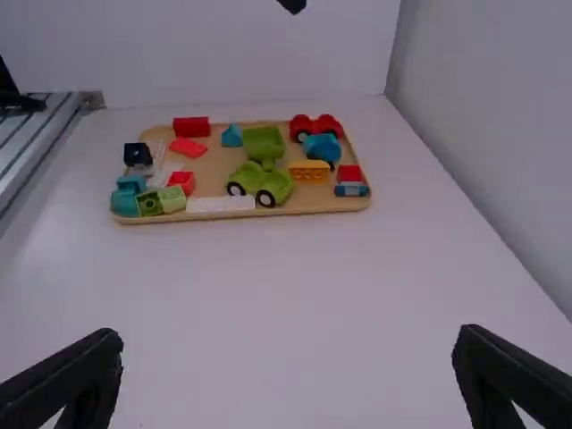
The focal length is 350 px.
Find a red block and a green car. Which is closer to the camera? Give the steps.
Red block: pixel (188, 127), depth ≈ 64.0 cm
Green car: pixel (273, 187), depth ≈ 49.8 cm
Compare the depths: 49.8 < 64.0
Answer: green car
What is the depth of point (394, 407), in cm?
30.9
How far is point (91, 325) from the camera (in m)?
0.365
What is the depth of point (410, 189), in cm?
54.8
